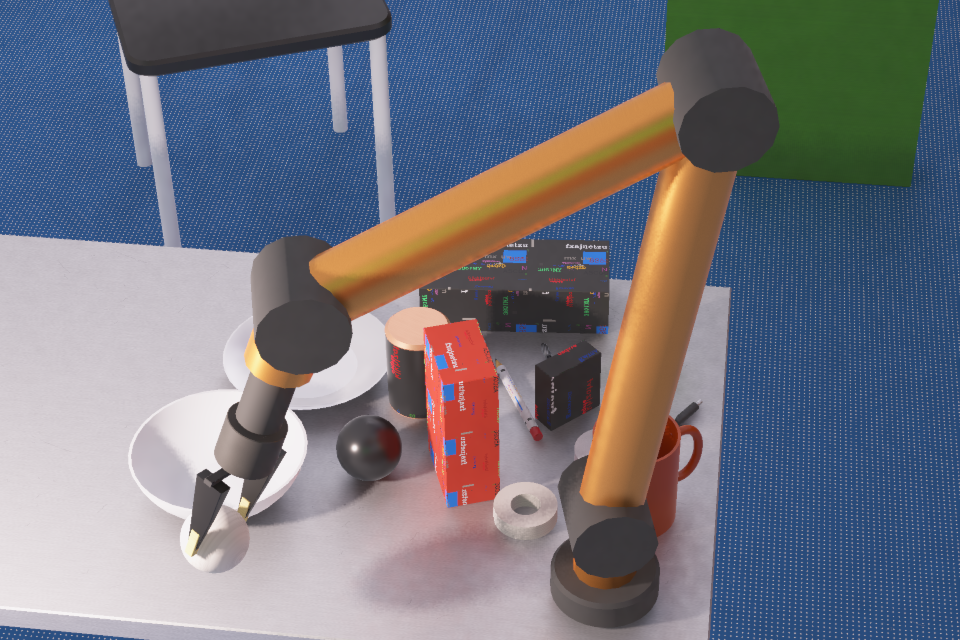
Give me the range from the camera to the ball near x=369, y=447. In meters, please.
2.09 m

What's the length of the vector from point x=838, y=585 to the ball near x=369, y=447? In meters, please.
1.03 m

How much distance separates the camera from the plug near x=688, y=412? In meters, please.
2.20 m

